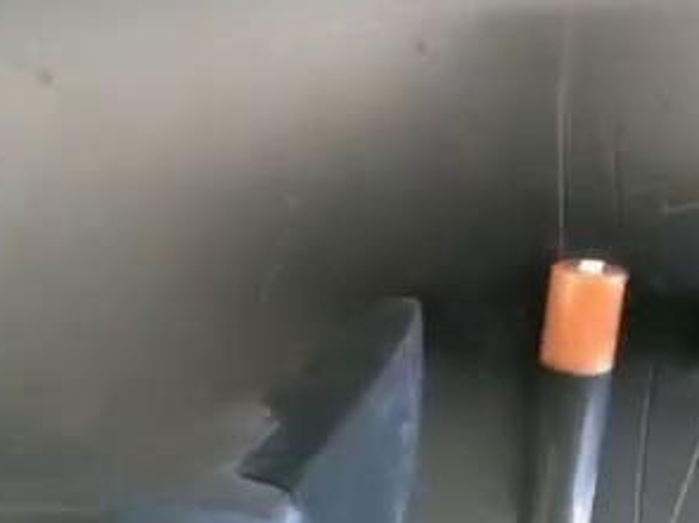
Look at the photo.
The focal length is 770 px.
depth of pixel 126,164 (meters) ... 0.128
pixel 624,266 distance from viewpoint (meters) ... 0.111
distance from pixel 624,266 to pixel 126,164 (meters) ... 0.079
